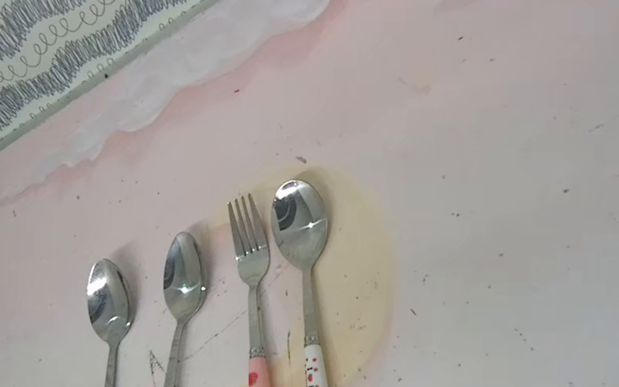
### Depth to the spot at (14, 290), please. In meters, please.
0.437

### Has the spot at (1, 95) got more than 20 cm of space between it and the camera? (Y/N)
Y

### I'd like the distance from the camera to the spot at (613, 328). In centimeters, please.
22.7

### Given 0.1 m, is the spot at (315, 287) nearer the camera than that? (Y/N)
N

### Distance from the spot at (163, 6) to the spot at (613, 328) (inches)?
17.5

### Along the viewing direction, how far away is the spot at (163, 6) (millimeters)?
502

